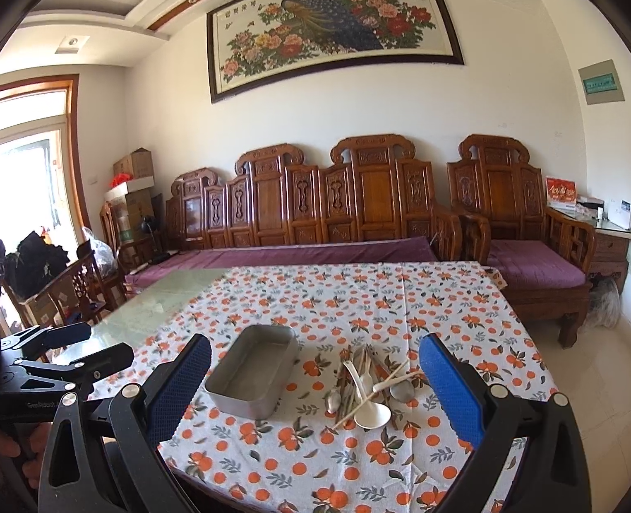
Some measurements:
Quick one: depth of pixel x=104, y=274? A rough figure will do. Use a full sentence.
From the lens, pixel x=104, y=274 is about 149 cm away.
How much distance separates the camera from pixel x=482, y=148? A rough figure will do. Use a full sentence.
Pixel x=482, y=148 sits 122 cm from the camera.
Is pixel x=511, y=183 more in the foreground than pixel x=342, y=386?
nope
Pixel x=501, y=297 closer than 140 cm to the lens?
yep
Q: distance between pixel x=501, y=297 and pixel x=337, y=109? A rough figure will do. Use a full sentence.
Measured point to point, pixel x=501, y=297 and pixel x=337, y=109 are 142 cm apart.
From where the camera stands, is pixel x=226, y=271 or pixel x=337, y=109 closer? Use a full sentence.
From the camera's viewpoint, the closer of pixel x=226, y=271 and pixel x=337, y=109 is pixel x=226, y=271.
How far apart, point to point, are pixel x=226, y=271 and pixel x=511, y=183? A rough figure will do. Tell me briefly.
Straight-line distance, pixel x=226, y=271 to pixel x=511, y=183: 169 cm.
